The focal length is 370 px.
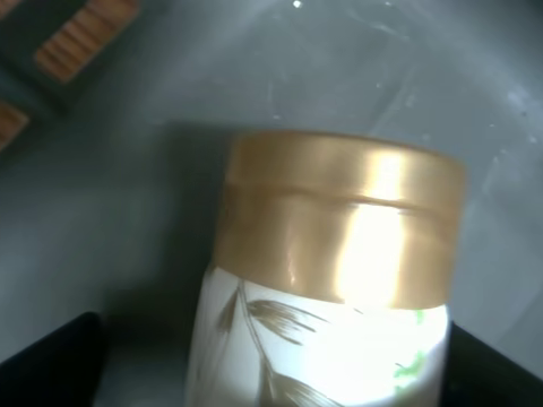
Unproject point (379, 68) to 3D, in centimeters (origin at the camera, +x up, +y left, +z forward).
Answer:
(4.0, -3.2, 11.1)

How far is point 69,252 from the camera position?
98 millimetres

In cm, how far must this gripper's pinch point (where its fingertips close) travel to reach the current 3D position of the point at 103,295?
4.2

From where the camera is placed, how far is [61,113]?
9.3 cm

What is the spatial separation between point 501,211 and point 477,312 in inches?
1.25

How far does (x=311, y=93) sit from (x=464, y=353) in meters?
0.076

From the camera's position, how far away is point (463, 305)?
0.371 feet

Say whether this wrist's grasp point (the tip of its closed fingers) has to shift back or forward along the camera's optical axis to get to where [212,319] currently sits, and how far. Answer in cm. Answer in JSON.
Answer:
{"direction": "back", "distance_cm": 2.6}

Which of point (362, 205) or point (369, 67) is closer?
point (362, 205)

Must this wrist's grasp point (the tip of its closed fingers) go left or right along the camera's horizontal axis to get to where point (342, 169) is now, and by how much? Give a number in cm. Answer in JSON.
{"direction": "right", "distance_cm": 1.7}

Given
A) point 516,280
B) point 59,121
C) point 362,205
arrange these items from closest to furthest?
1. point 362,205
2. point 59,121
3. point 516,280

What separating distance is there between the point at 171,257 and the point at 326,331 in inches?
2.13

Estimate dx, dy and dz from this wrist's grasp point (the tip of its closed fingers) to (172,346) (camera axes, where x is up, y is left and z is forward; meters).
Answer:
(-0.006, 0.023, 0.006)

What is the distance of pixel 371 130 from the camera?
0.111 m

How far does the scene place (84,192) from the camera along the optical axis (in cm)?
9.9

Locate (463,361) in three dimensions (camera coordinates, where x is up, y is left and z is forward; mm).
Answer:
(-31, -38, 74)

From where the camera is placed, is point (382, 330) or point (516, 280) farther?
point (516, 280)

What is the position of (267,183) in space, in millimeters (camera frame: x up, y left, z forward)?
(4, 1, 67)

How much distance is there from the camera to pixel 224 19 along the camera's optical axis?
102mm

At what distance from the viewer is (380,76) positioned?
111 mm

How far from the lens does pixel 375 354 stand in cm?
6.3

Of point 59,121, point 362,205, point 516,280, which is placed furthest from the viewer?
point 516,280

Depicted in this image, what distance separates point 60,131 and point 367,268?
0.276 feet

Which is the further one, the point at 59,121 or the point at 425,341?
the point at 59,121

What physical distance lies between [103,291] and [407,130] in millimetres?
100

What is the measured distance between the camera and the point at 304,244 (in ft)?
0.209

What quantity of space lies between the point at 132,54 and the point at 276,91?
40 mm
